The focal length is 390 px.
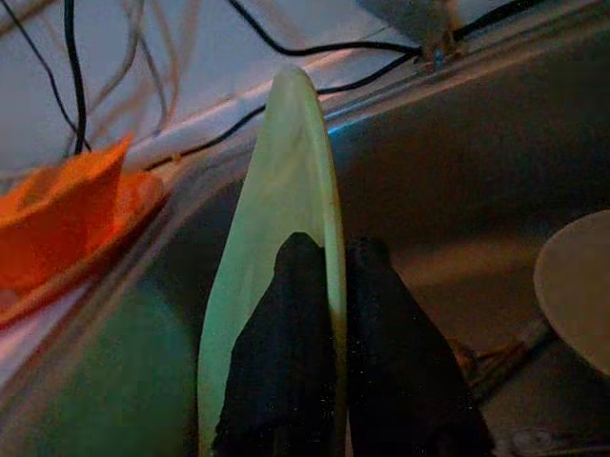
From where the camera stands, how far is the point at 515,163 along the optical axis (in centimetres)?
30.5

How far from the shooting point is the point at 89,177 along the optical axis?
27.1cm

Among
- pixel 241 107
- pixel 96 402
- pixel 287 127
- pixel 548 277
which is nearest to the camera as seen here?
pixel 287 127

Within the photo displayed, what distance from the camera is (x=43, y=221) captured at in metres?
0.254

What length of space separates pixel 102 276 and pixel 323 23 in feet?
0.968

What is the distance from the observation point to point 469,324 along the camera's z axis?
1.026 feet

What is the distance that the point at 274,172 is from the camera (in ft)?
0.579

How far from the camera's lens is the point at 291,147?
0.501 feet

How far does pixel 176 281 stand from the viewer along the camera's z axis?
0.902 ft

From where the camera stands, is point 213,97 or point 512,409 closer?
point 512,409

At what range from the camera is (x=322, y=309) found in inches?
2.64

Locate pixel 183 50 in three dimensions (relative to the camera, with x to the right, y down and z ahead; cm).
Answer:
(-12.7, -17.9, 40.1)

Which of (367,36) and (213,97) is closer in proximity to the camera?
(367,36)

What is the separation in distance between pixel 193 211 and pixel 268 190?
0.149 metres

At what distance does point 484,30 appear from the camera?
0.330m

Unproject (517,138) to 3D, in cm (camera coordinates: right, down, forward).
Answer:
(16.6, -6.4, 29.5)

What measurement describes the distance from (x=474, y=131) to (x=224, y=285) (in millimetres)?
223

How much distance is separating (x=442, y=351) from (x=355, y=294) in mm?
18

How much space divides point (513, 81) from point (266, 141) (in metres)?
0.206

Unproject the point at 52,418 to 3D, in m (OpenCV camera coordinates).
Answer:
(-0.117, 0.092, 0.176)

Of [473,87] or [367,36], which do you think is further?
[367,36]

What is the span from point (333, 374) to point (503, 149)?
0.975 ft

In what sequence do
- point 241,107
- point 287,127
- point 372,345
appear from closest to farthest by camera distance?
point 372,345
point 287,127
point 241,107
